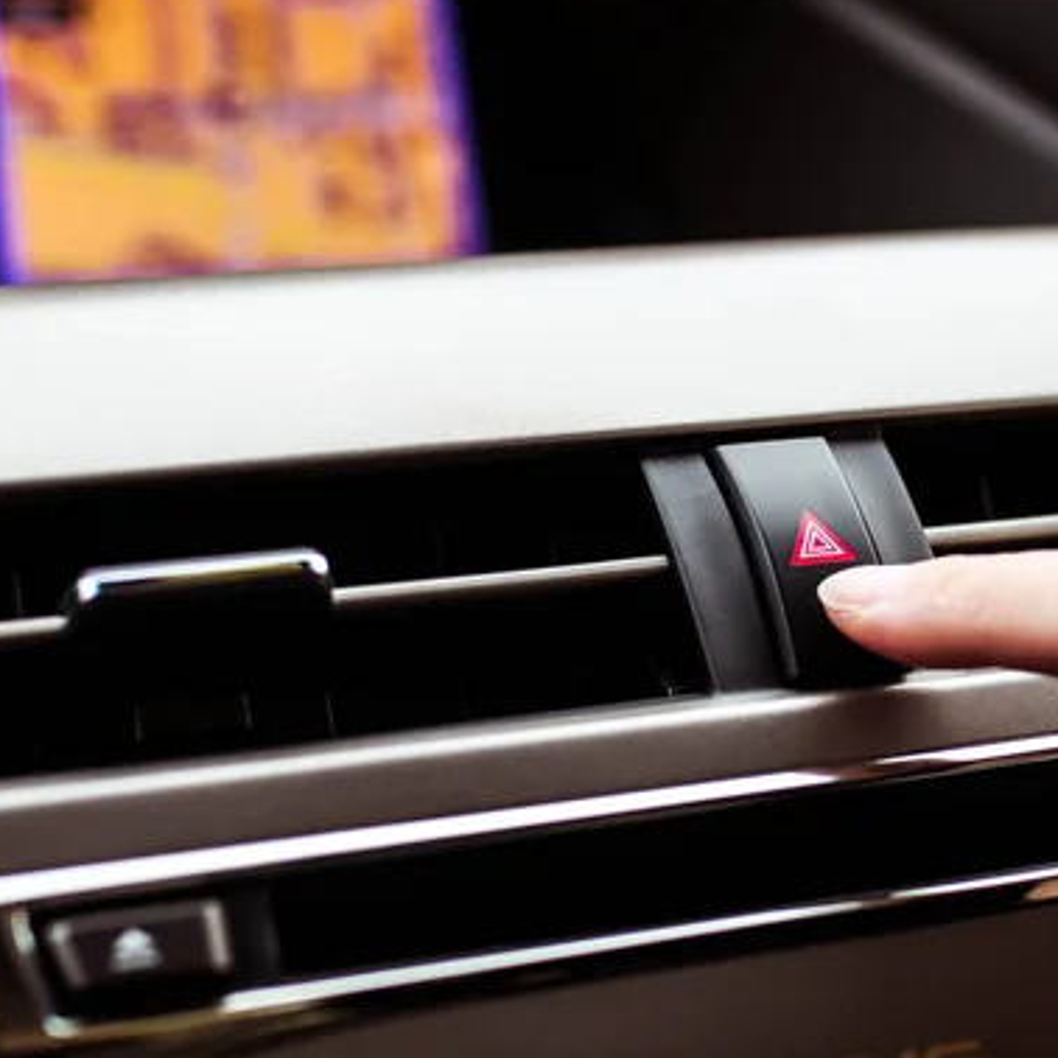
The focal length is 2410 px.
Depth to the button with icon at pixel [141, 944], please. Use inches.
12.1in

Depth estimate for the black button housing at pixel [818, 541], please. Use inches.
13.6in

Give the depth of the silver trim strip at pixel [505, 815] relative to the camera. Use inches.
12.7in

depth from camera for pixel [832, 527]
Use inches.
13.7in

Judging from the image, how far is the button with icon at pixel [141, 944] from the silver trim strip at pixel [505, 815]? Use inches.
2.0in

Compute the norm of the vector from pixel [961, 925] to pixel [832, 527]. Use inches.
2.3in

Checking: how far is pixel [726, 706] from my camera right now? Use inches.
13.1in

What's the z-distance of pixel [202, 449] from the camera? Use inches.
13.2in

